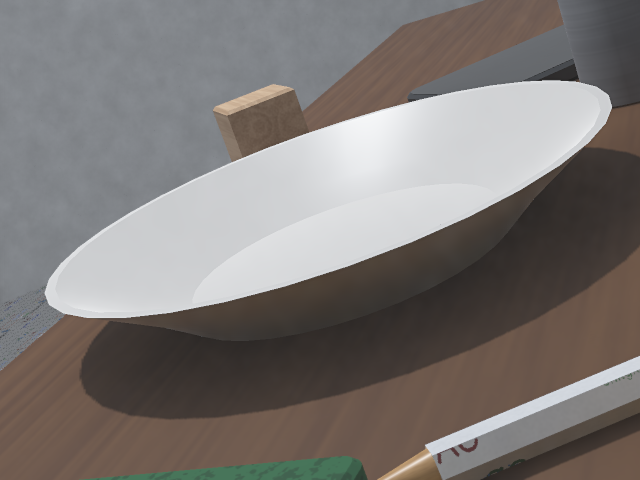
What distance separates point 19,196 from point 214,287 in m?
3.527

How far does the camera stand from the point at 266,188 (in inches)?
14.88

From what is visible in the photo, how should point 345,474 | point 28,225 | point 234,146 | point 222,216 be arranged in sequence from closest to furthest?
point 345,474 → point 222,216 → point 234,146 → point 28,225

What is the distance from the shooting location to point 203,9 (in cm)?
389.8

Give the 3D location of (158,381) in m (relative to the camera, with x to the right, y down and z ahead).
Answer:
(-0.041, 0.036, 0.279)

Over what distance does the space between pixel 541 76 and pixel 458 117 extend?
0.281 ft

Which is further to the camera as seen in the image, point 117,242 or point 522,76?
point 522,76

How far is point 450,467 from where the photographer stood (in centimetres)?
18.0

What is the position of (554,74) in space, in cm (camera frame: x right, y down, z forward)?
(9.2, -6.5, 43.6)

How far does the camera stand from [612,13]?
36.7cm

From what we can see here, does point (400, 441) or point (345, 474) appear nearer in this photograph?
point (345, 474)

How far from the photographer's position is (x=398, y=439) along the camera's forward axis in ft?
0.681

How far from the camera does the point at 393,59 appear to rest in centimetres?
65.6

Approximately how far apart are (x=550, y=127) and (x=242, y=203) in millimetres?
109

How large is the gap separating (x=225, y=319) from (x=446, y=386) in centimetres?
6.2

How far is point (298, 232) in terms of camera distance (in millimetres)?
351

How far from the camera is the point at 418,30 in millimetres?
740
